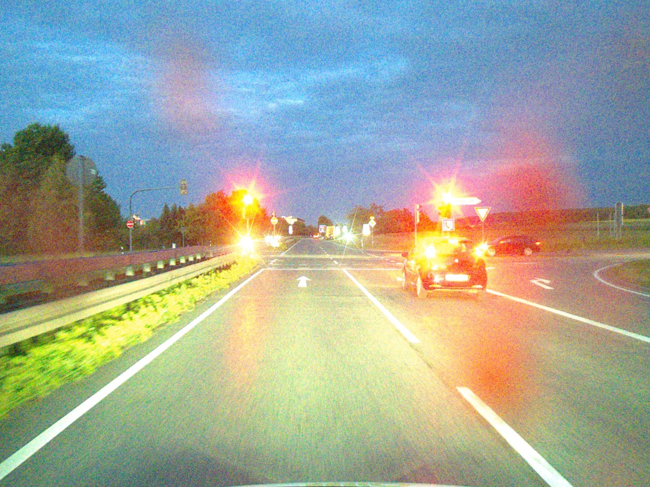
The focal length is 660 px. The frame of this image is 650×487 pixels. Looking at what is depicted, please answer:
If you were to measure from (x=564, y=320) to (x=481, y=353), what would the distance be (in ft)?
14.0

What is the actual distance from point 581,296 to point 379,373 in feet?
36.6

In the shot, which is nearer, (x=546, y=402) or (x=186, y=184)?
(x=546, y=402)

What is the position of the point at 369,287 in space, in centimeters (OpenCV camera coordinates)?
(126, 121, 1867)

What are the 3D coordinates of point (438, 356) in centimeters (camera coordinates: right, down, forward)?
(142, 136, 826)

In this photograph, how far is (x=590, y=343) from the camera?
9.47m

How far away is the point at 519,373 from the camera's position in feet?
24.4

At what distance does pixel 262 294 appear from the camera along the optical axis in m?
16.5

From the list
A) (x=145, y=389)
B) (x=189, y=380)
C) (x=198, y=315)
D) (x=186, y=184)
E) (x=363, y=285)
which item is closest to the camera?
(x=145, y=389)

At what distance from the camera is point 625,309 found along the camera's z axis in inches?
550

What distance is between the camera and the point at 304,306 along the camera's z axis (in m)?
14.1

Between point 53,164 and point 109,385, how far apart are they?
2260 inches

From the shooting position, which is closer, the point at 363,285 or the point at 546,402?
the point at 546,402

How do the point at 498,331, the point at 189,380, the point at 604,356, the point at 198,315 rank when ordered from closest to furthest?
the point at 189,380
the point at 604,356
the point at 498,331
the point at 198,315

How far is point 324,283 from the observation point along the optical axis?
2060 centimetres

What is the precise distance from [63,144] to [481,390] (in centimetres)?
6172

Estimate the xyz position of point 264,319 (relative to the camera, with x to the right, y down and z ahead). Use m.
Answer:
(-1.09, 1.32, 11.84)

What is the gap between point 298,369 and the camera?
24.6 ft

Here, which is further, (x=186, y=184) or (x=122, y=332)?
(x=186, y=184)

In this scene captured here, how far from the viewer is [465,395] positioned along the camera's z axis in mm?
6292

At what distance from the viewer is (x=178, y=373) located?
7.24 m

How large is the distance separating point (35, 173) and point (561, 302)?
174 ft

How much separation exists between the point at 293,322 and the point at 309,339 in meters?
1.93
